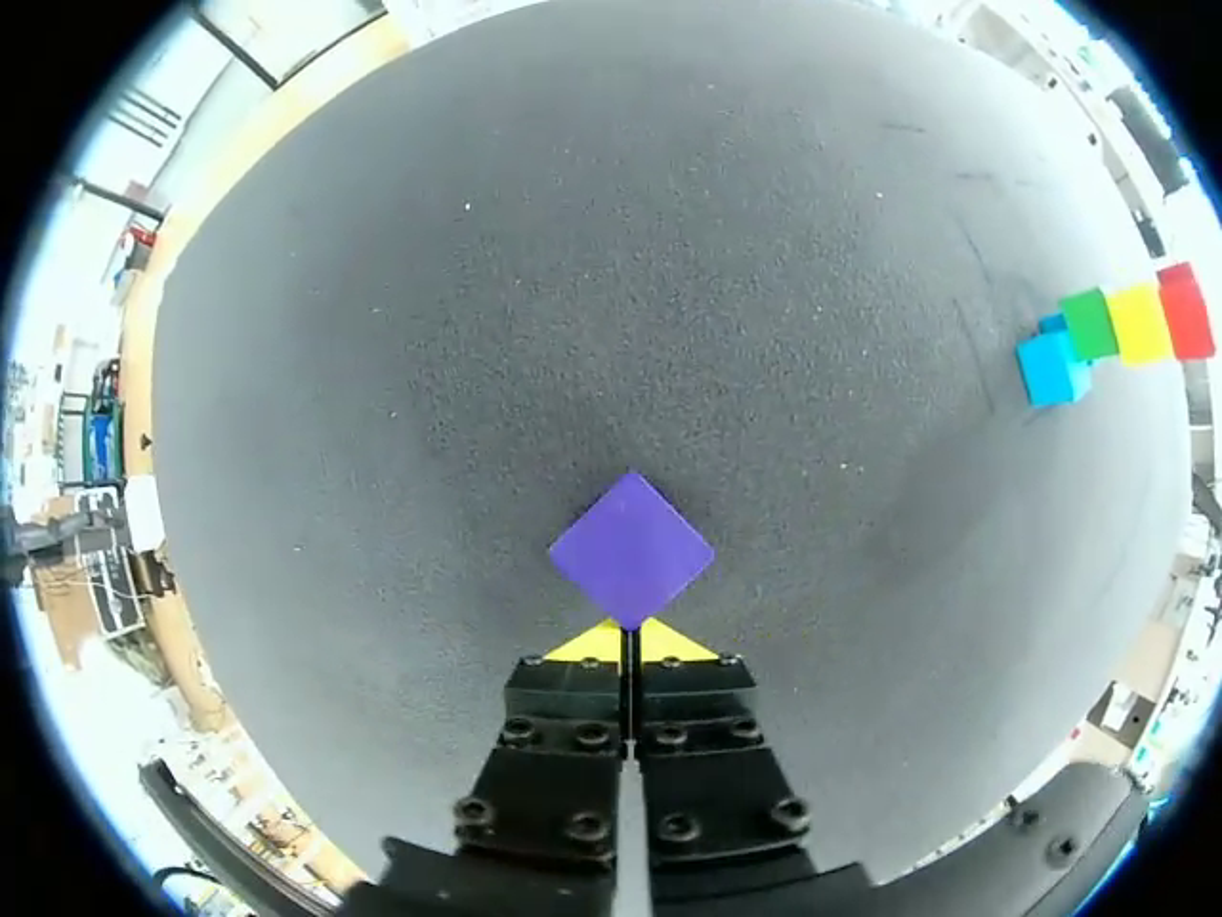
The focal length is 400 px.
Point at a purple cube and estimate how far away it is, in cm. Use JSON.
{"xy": [631, 551], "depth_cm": 9.6}
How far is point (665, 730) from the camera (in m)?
0.066
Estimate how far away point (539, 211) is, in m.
0.121
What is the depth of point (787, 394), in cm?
12.1
